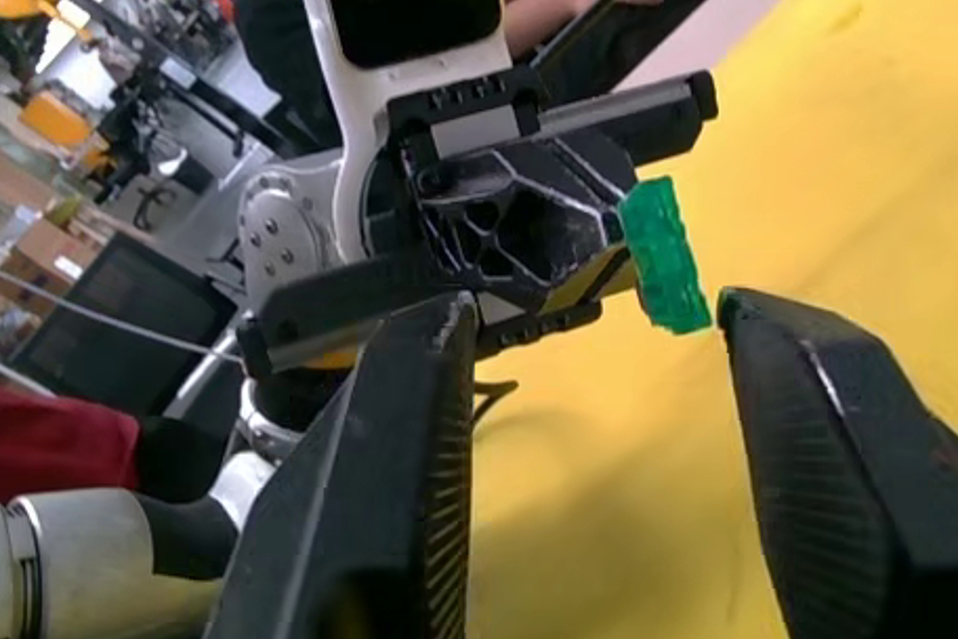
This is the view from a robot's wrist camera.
The real-world length of the green fuse at (667,255) comes to approximately 2.1 cm.
From where the picture was taken, the green fuse at (667,255) is about 10.8 cm away.
